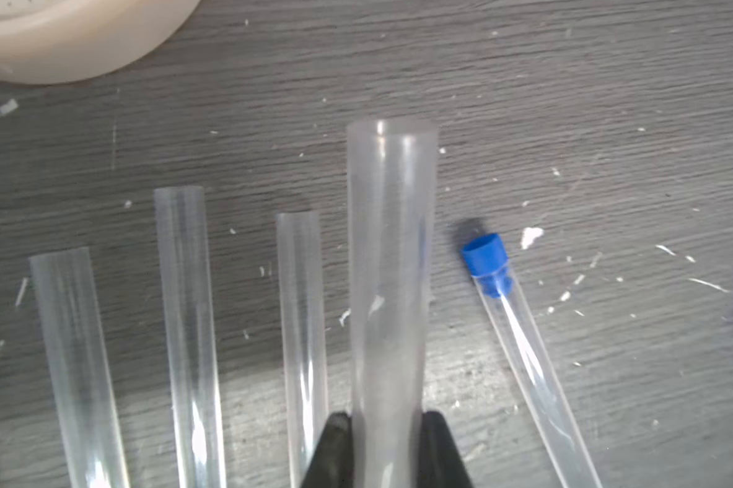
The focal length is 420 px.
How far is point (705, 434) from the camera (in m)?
0.188
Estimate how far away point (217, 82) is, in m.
0.150
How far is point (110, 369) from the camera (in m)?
0.143
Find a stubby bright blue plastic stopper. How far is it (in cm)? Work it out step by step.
Location: (484, 254)
Opposite edges: (478, 237), (500, 295)
Size in the image = sqrt((500 - 478)^2 + (295 - 237)^2) = 62 px
Real size ≈ 2.2 cm
Depth = focal length * real size / size in the image = 420 * 2.2 / 62 = 14.9 cm
